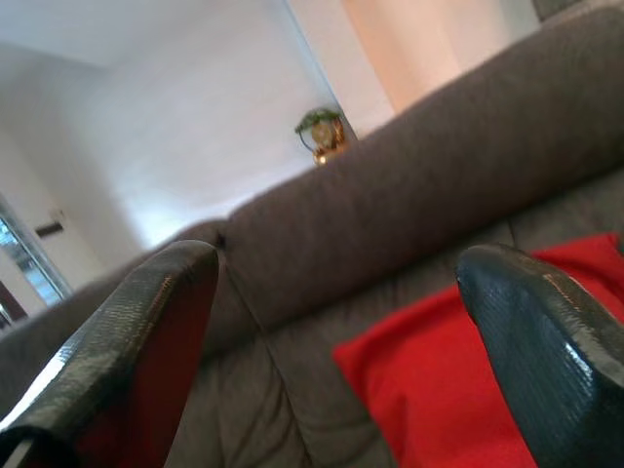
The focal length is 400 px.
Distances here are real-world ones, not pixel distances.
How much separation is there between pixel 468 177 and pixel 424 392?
28.8cm

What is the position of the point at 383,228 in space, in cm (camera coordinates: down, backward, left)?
(-0.6, -56.6, -9.9)

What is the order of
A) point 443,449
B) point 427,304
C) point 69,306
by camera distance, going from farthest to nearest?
point 69,306, point 427,304, point 443,449

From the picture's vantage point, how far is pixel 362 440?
1.977ft

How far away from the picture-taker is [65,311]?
686 mm

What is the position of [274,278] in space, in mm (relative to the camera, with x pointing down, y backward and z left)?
(71, -615, 61)

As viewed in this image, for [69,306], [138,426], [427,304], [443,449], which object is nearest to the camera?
[138,426]

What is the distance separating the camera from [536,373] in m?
0.068

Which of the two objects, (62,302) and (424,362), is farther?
(62,302)

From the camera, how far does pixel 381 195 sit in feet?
1.831

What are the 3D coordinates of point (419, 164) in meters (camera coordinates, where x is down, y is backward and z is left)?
(-0.094, -0.546, -0.146)

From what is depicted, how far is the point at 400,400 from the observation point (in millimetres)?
515

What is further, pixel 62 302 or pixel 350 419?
pixel 62 302

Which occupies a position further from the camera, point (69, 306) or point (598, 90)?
point (69, 306)

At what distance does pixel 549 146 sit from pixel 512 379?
0.544 meters

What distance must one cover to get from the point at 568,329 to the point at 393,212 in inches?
19.85

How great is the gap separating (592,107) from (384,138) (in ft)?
0.886

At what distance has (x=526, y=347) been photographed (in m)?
0.072

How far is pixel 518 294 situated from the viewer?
0.241 ft

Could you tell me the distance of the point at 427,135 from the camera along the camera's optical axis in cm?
54.7

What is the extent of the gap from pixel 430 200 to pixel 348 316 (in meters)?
0.214

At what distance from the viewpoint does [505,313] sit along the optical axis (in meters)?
0.079

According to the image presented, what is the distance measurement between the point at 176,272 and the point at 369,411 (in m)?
0.595
